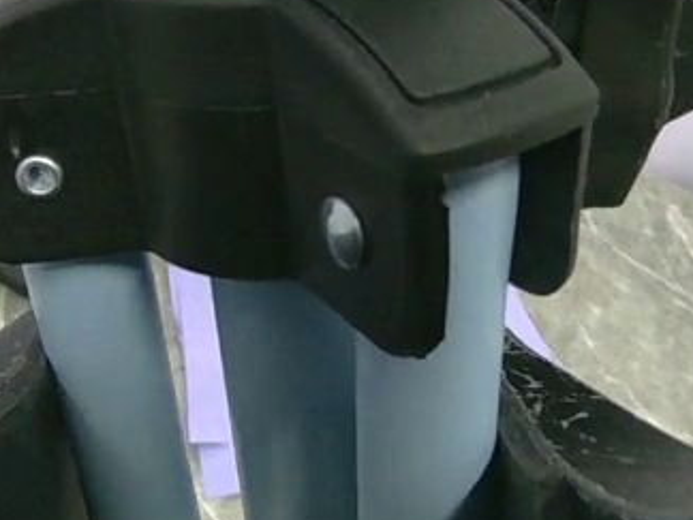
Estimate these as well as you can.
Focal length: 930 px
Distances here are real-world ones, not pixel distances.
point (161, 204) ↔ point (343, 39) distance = 25mm.
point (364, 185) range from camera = 73mm.
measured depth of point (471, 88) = 71mm.
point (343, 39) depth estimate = 72mm.
